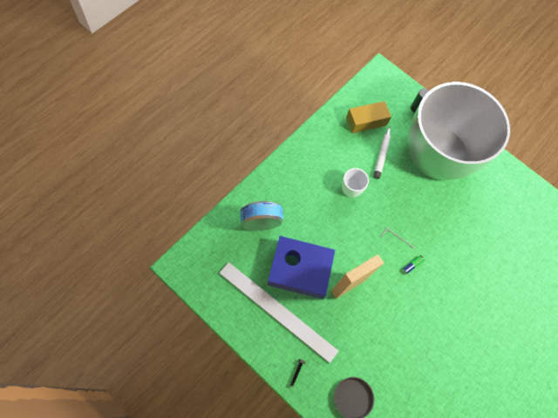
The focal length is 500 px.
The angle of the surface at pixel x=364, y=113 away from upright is 90 degrees.
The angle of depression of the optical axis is 69 degrees.
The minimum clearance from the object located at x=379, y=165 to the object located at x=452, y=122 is 41 mm.
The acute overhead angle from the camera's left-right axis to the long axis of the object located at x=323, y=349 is 38 degrees.
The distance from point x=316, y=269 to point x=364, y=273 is 134 mm.
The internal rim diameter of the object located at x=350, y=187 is 49 mm.
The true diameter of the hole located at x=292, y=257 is 32 mm.
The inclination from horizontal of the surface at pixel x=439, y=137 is 0 degrees.
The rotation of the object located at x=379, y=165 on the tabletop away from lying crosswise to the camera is 73 degrees.
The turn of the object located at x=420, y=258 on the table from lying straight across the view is 36 degrees.
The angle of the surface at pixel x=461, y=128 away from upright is 22 degrees.
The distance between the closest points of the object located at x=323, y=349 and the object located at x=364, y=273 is 78 mm.
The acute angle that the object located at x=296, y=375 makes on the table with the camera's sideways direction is 66 degrees.
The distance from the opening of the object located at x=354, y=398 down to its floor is 9 mm.
